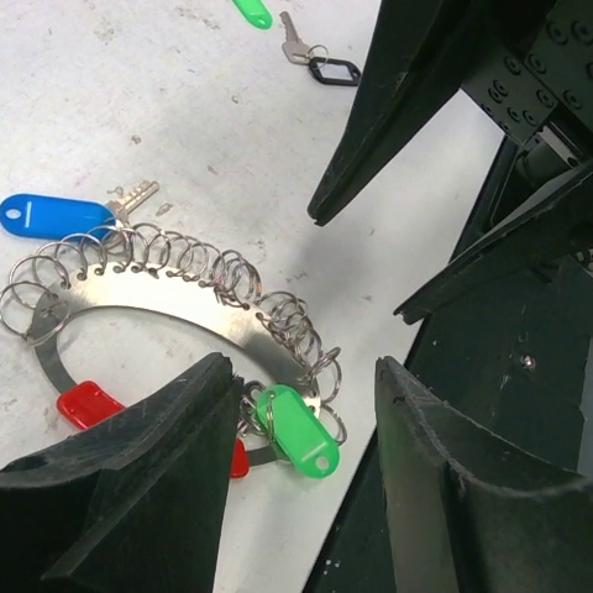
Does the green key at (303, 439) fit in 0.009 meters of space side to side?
No.
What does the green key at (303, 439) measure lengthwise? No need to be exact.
~0.05 meters.
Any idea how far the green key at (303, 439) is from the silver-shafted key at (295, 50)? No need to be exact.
~0.28 meters.
